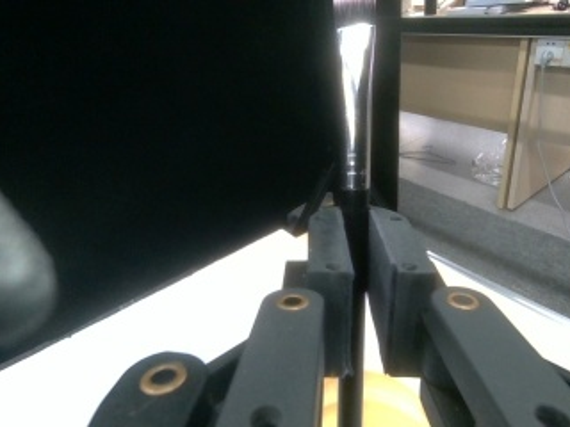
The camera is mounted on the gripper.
<question>whats closer to the camera the spot at (537, 146) or the spot at (162, 340)
Format: JSON</question>
<answer>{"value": "spot at (162, 340)"}</answer>
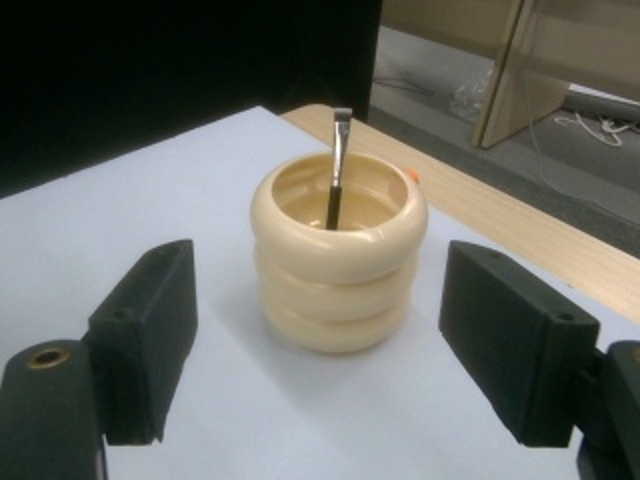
<question>whats closer to the camera the spot at (279, 63) or the spot at (547, 295)
Format: JSON</question>
<answer>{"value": "spot at (547, 295)"}</answer>
